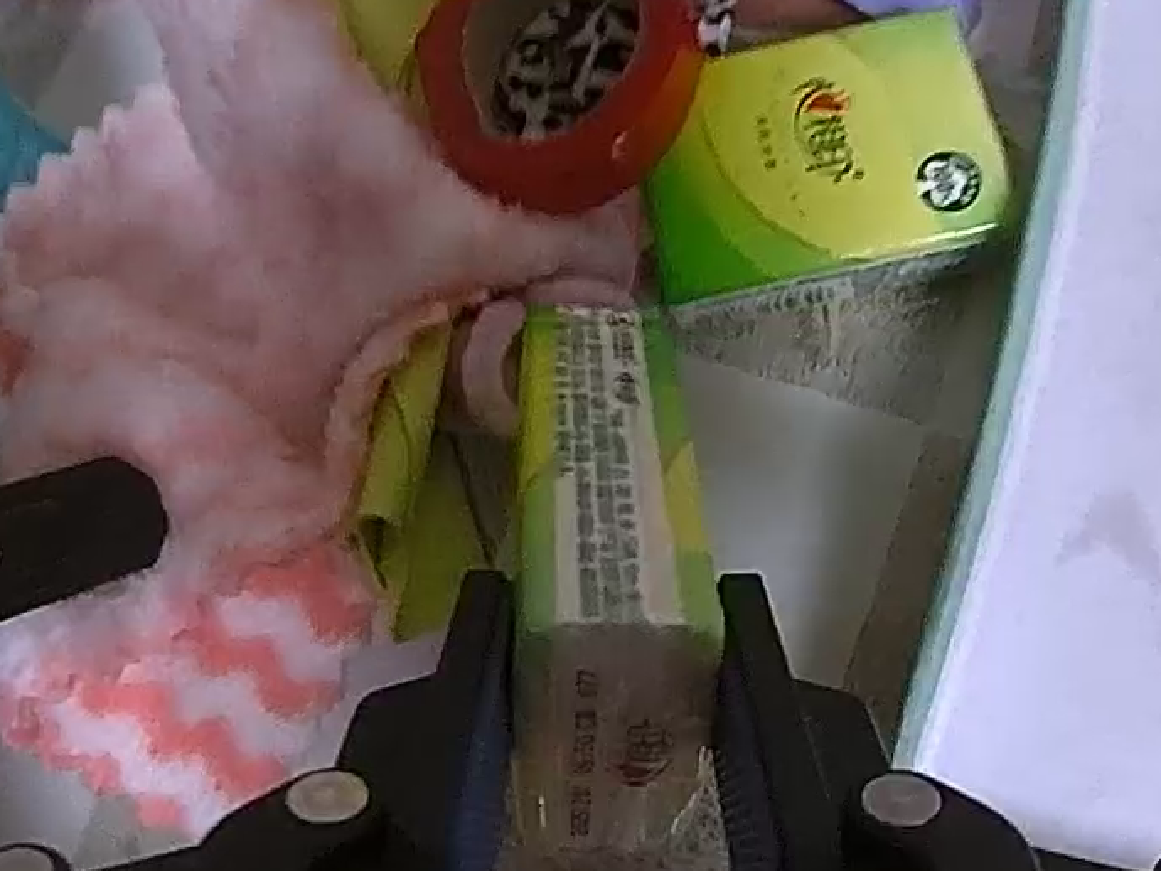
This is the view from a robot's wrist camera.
[request] Should the pink fluffy cloth at (209, 287) go down or up in the frame in order to reach the long green tissue pack?
[reply] down
[request] To get to the pink fluffy cloth at (209, 287) in this view, which way must the long green tissue pack slide, left or right?
[reply] left
[request] Is the long green tissue pack wider than 1 cm in width? (yes/no)
[reply] Yes.
[request] Depth check: is the long green tissue pack closer to or farther from the camera than the pink fluffy cloth at (209, 287) is? Answer closer or farther.
[reply] closer
